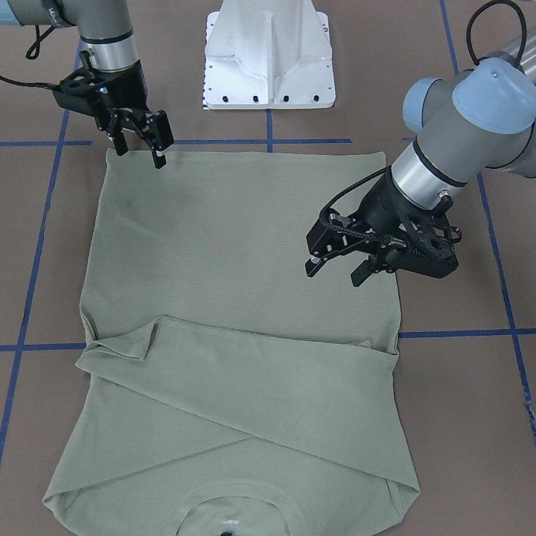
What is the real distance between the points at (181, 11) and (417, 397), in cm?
95.0
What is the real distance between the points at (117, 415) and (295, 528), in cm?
30.7
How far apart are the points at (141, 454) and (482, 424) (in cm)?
51.2
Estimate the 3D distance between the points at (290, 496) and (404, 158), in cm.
49.4
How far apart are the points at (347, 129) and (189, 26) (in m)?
0.43
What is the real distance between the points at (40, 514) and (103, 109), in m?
0.63
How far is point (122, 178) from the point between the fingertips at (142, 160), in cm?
6.1
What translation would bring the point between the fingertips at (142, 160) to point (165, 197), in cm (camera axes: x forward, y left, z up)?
2.1, -3.5, -6.3
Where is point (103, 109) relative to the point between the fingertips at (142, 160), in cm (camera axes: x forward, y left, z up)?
-4.8, 5.1, 7.4
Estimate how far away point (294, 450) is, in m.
0.76
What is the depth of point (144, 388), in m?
0.78
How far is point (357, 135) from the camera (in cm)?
101.6
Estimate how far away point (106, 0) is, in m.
0.70
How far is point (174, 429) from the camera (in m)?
0.76
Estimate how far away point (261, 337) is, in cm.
81.8
